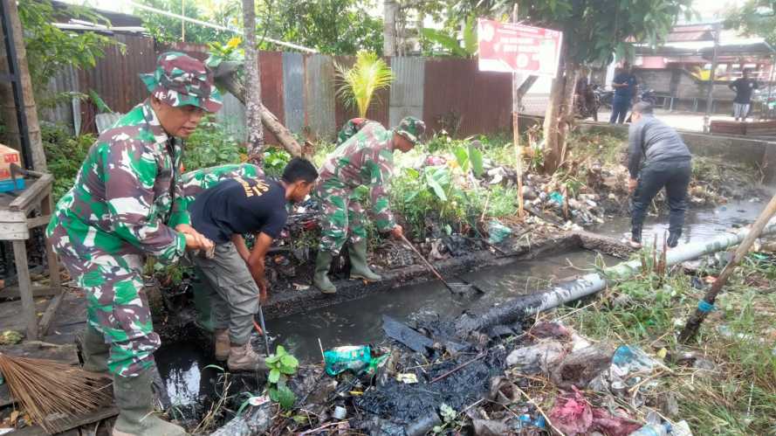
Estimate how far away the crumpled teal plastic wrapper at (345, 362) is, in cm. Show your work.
Opposite edges: (324, 363), (372, 356)
True size ≈ 32.8 cm
Apparent size = √((372 - 324)² + (363 - 356)²) = 49 px
Focal length ≈ 500 px
Distance = focal length · true size / apparent size = 500 · 32.8 / 49 = 334.7 cm
